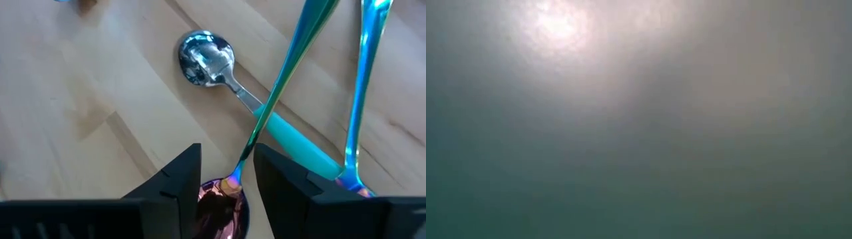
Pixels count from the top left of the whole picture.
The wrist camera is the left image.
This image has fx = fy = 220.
Operator: What would it take, sideways and vertically, for the arm to point at the iridescent purple-rainbow metal spoon located at (283, 86)? Write numbers in words.
Robot: Right: four centimetres, up: two centimetres
Operator: How far must I push the gripper forward so the fingertips line up with the iridescent purple-rainbow metal spoon located at (283, 86)? Write numbers in words.
Robot: Five centimetres
Operator: left or right for the teal-green handle located at (293, 141)
Robot: Right
Operator: How far away along the pointing direction is the teal-green handle located at (293, 141) from the gripper fingertips? Write numbers in words.
Robot: Three centimetres
